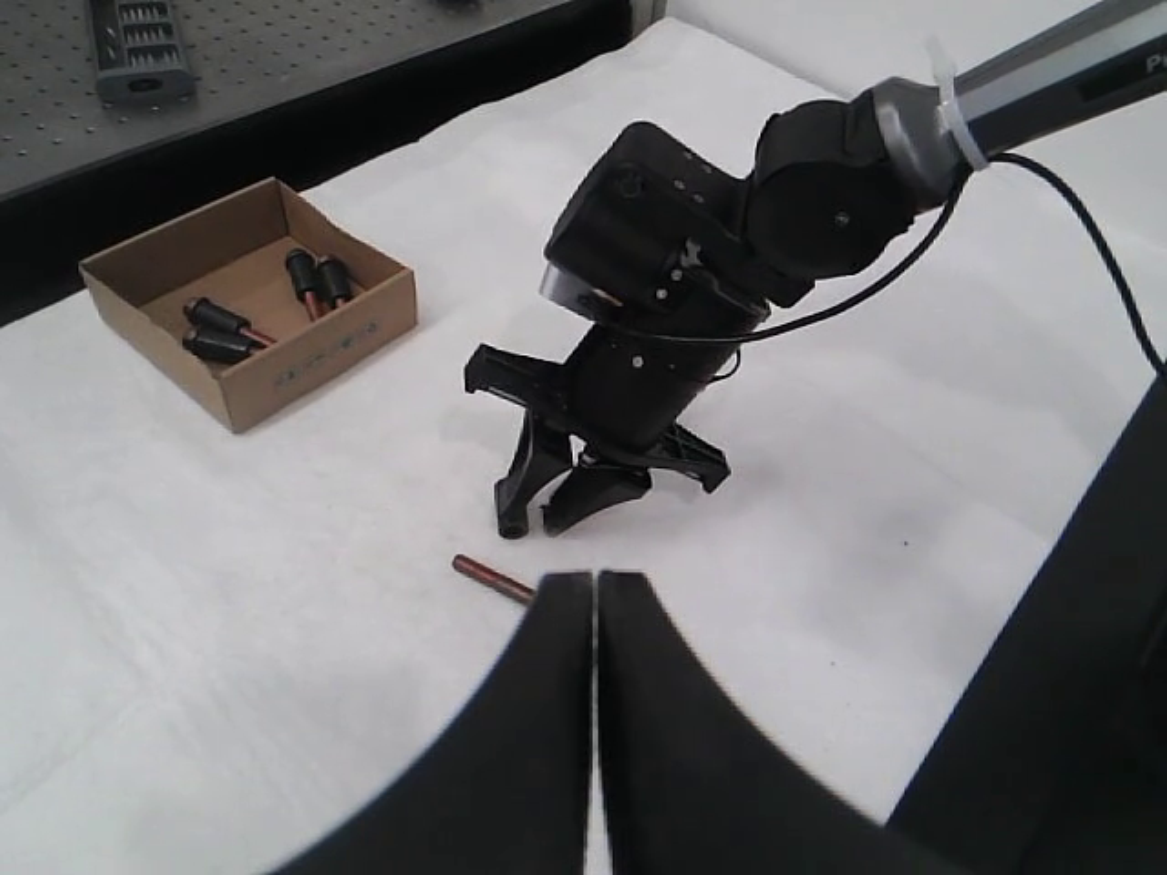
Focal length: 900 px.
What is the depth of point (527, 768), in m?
0.072
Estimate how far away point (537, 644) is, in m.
0.094
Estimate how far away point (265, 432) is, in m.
0.568
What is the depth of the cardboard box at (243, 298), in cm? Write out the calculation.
True span ≈ 15.6 cm
Endpoints: (146, 356), (348, 237)
Span in the image = √((348 − 146)² + (356 − 237)²) = 234 px
Distance = focal length × true span ÷ span in the image = 900 × 15.6 ÷ 234 = 60.0 cm
